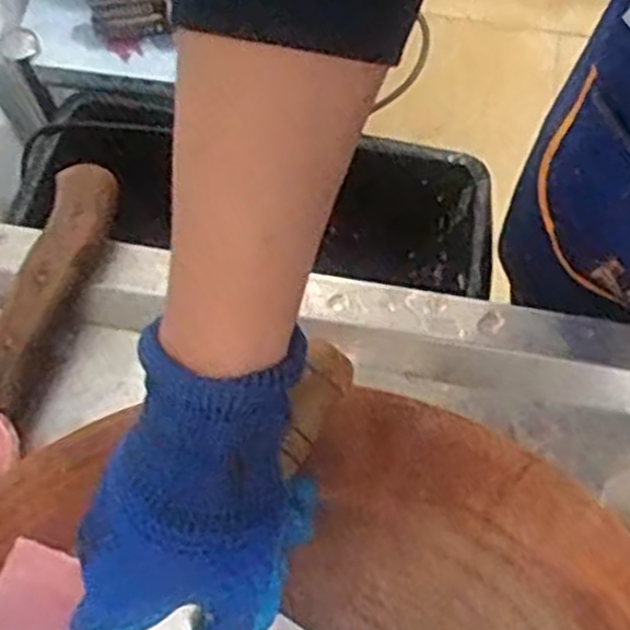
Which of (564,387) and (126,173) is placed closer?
(564,387)

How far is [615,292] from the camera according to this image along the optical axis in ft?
1.683

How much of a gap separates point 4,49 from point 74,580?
657 mm

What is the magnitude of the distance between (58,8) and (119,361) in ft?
1.718

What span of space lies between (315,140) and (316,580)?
0.207 meters

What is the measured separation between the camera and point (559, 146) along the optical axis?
1.677ft

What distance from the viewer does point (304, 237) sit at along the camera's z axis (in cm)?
31.1

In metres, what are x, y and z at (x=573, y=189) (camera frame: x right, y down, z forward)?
(0.156, -0.076, 0.508)

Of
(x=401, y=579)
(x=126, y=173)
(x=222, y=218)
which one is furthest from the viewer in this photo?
(x=126, y=173)

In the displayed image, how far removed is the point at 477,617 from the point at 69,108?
67.1 centimetres

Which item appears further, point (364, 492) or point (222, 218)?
point (364, 492)

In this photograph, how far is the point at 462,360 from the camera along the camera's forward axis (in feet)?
1.683

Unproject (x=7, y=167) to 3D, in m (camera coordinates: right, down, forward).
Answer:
(-0.345, -0.167, 0.969)

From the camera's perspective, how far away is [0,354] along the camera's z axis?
493 mm

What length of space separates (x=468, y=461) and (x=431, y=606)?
68 millimetres

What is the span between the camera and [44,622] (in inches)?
15.75

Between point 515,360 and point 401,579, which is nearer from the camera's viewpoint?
point 401,579

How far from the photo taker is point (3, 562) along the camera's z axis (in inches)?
16.38

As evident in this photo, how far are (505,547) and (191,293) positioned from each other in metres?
0.200

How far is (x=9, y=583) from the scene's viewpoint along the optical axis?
1.338ft

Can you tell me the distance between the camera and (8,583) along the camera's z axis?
1.338ft

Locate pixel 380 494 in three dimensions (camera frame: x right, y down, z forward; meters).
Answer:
(0.031, 0.083, 0.414)

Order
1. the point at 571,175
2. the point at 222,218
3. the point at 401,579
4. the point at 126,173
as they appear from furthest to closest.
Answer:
the point at 126,173 > the point at 571,175 > the point at 401,579 > the point at 222,218
